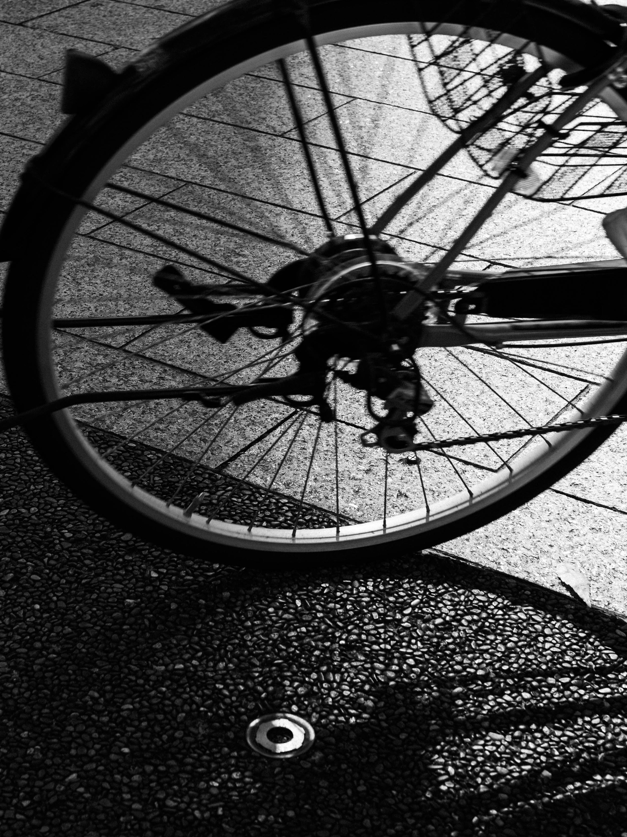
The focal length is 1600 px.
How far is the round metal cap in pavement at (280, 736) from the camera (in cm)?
218.8
